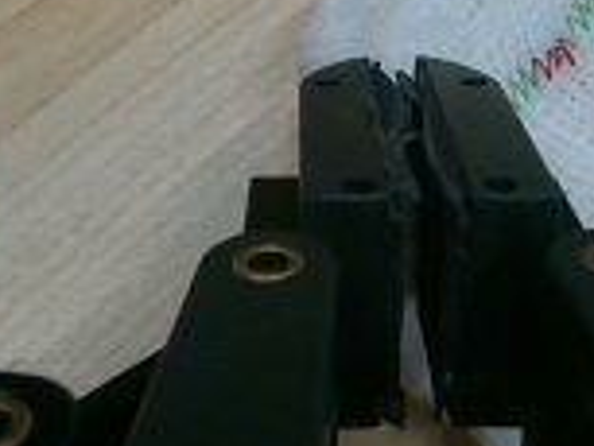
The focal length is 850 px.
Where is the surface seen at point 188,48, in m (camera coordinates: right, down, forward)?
(-0.016, -0.025, 0.121)

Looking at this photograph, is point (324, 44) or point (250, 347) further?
point (324, 44)

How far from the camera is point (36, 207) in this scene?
4.38 inches

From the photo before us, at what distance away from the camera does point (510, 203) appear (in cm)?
7.7

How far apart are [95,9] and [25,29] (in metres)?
0.010

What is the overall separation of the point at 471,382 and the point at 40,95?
71mm

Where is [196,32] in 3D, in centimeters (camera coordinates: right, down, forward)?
(-1.5, -2.8, 12.2)

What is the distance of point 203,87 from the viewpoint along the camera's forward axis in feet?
0.389

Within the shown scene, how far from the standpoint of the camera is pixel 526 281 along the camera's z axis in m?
0.080

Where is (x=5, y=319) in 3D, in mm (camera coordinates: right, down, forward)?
(-35, 12, 106)

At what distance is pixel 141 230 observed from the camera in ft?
0.362

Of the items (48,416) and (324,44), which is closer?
(48,416)

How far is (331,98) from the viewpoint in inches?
3.75

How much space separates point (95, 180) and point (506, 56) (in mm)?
57

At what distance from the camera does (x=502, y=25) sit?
0.113 m

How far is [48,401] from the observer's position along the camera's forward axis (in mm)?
66

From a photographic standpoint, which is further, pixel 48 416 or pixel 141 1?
pixel 141 1

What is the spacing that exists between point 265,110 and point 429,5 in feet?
0.088

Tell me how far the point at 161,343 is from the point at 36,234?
22 mm

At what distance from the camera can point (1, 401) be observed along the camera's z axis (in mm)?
66
